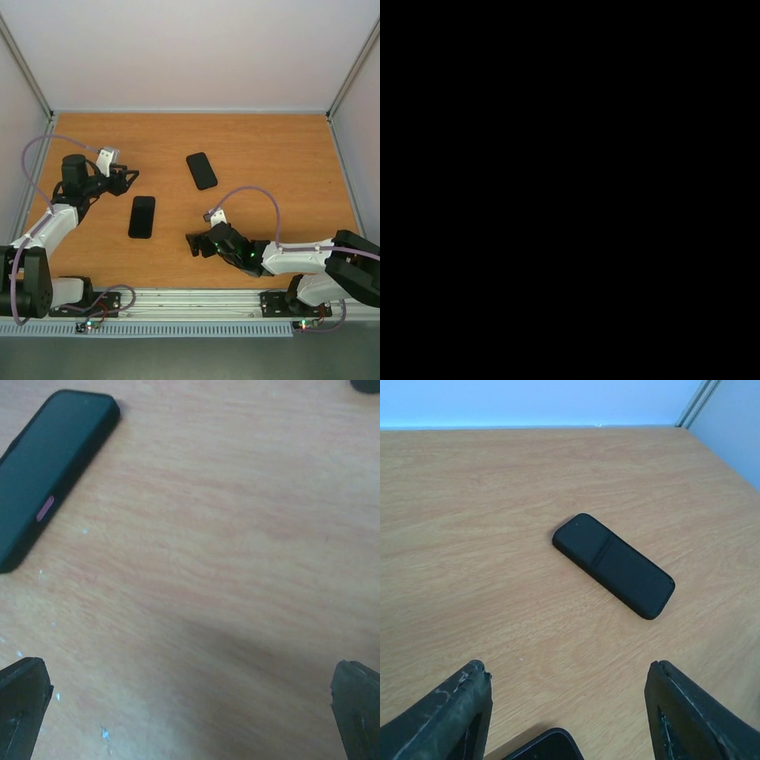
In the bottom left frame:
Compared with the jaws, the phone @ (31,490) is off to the left.
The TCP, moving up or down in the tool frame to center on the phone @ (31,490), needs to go 2.8 cm up.
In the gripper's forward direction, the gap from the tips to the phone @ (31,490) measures 14.1 cm.
